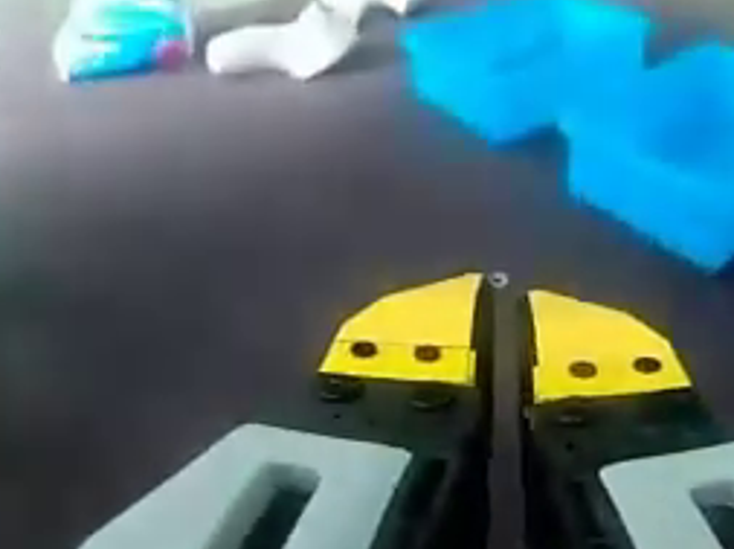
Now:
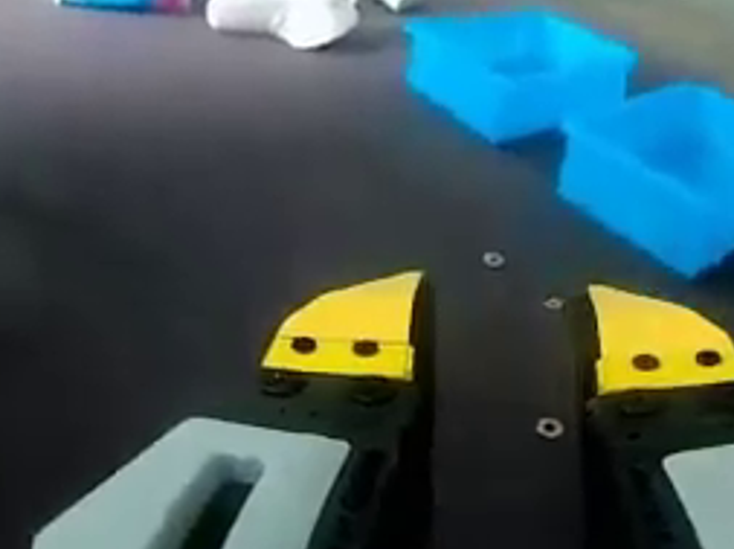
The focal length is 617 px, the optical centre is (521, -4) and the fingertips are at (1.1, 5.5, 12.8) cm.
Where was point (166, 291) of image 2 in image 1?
[180, 351]
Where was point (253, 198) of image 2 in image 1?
[257, 247]
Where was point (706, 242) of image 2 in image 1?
[731, 227]
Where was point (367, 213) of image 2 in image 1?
[379, 238]
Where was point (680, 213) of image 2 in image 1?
[697, 199]
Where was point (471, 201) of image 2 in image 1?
[484, 211]
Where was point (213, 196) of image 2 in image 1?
[218, 250]
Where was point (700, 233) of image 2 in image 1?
[723, 219]
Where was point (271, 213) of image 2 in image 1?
[275, 259]
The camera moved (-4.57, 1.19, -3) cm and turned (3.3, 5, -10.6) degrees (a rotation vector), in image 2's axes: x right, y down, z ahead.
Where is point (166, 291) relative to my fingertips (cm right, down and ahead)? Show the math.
In image 1: (180, 351)
Lens distortion: too large to triangulate
Depth ≈ 21.0 cm
Right of the camera ≈ -15.2 cm
Down from the camera ≈ 12.7 cm
From the fingertips = (right, down, depth) − fingertips = (-15.2, 12.7, 21.0) − (1.1, 5.5, 12.8) = (-16.3, 7.2, 8.2) cm
Would closing now pinch that exact spot? no
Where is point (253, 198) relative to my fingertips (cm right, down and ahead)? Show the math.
In image 1: (257, 247)
Lens distortion: too large to triangulate
Depth ≈ 29.4 cm
Right of the camera ≈ -14.3 cm
Down from the camera ≈ 10.8 cm
From the fingertips = (right, down, depth) − fingertips = (-14.3, 10.8, 29.4) − (1.1, 5.5, 12.8) = (-15.4, 5.3, 16.6) cm
Would closing now pinch that exact spot? no
